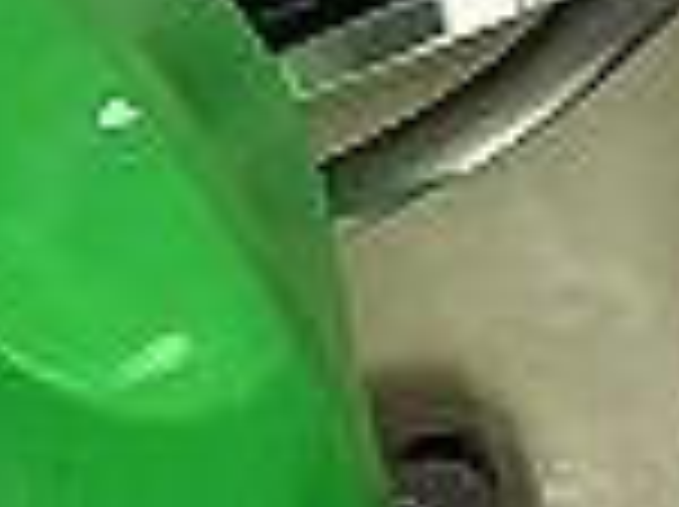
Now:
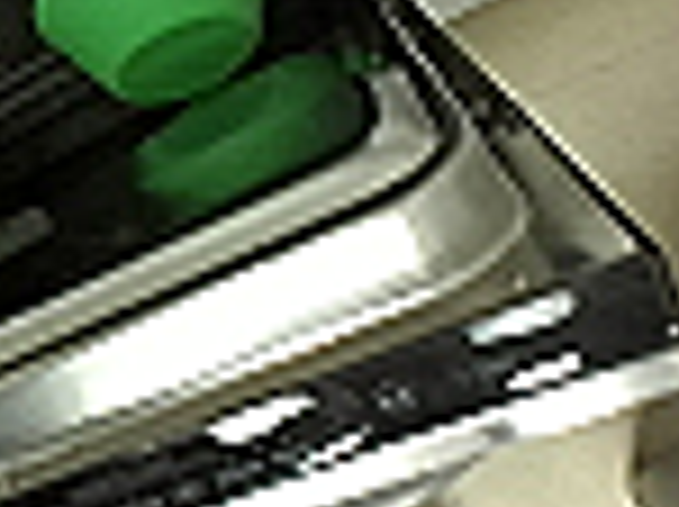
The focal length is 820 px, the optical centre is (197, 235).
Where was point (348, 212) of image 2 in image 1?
out of view
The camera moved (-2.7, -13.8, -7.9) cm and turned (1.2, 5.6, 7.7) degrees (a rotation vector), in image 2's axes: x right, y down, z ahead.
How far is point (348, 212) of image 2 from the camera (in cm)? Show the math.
Match in image 1: out of view, so can't triangulate
Estimated depth ~ 25.2 cm
